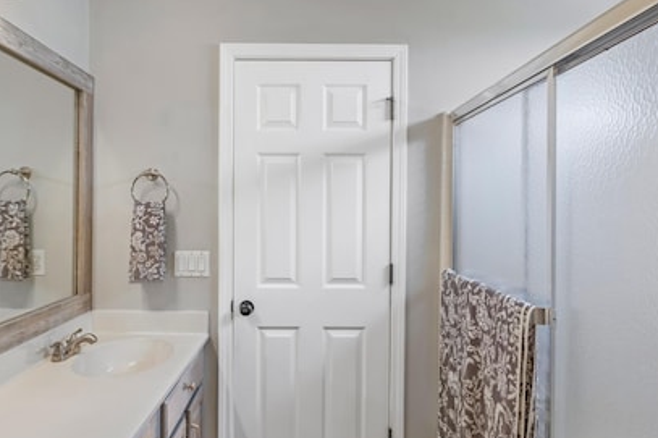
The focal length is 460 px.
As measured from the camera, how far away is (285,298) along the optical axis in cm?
218

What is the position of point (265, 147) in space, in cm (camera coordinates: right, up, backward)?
(-30, 33, -215)

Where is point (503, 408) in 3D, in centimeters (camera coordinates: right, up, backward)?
(51, -56, -143)

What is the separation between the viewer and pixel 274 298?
218 centimetres

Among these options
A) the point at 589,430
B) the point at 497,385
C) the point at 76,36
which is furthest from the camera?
the point at 76,36

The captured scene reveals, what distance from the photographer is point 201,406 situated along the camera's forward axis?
6.93 feet

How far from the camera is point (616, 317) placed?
3.70ft

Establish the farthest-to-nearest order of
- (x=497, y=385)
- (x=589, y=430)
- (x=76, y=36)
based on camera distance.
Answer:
(x=76, y=36), (x=497, y=385), (x=589, y=430)

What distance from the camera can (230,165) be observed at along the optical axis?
213 cm

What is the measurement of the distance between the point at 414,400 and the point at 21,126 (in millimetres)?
2035

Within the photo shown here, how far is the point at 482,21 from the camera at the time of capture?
7.32 ft

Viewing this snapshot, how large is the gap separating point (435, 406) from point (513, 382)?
962 millimetres

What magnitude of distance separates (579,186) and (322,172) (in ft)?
3.78

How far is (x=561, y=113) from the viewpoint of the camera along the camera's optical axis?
1.32 meters

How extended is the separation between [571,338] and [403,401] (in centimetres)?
111

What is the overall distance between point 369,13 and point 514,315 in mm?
1523

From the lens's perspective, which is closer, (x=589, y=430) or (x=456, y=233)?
(x=589, y=430)

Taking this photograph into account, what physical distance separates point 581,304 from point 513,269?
357 millimetres

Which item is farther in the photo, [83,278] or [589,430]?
[83,278]

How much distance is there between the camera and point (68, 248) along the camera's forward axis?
1947 mm

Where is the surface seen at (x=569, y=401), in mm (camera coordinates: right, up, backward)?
(632, -484, -1291)

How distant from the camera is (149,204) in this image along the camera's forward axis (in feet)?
6.72

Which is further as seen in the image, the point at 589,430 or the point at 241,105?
the point at 241,105
